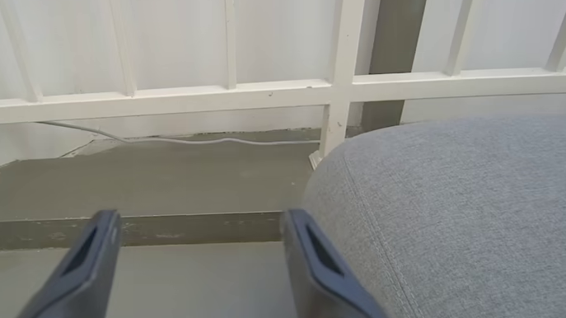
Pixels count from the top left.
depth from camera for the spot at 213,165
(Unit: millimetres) Around 903 millimetres
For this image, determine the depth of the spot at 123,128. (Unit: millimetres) Around 992 millimetres
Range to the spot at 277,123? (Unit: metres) Around 1.051 metres
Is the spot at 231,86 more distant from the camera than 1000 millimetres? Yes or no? No
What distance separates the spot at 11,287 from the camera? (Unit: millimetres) Around 643 millimetres
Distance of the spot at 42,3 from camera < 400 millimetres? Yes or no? No
